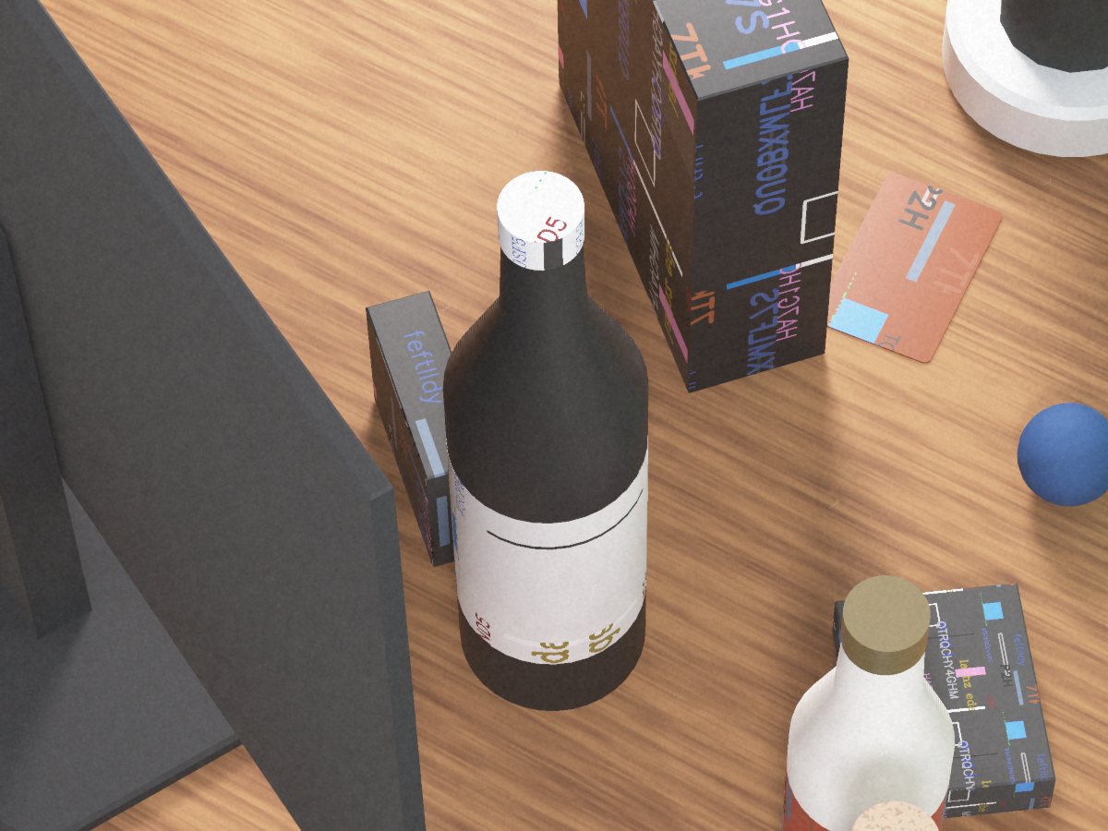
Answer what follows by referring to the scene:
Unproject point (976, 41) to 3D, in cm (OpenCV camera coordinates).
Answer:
(18.4, -16.3, 173.5)

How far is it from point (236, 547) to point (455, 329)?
40.5 centimetres

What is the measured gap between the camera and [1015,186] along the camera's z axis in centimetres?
173.6

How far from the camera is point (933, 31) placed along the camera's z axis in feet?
5.845

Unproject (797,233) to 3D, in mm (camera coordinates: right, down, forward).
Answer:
(98, -74, 1605)

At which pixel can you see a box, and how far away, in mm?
[415, 408], 1596 mm

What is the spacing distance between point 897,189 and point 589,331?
34.9cm

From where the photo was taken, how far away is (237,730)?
4.824ft

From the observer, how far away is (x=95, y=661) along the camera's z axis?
1607mm

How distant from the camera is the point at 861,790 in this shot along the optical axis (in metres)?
1.418

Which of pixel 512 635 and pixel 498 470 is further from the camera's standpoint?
pixel 512 635

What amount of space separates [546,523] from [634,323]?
0.242 metres

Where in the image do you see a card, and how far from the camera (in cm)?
[909,267], 171.4 cm

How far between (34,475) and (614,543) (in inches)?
8.79

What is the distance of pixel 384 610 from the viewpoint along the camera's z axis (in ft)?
3.839

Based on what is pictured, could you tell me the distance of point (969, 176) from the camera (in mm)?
1739

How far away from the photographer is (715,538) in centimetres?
164.4

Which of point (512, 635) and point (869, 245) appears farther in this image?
point (869, 245)

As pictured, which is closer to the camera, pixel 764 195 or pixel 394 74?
pixel 764 195
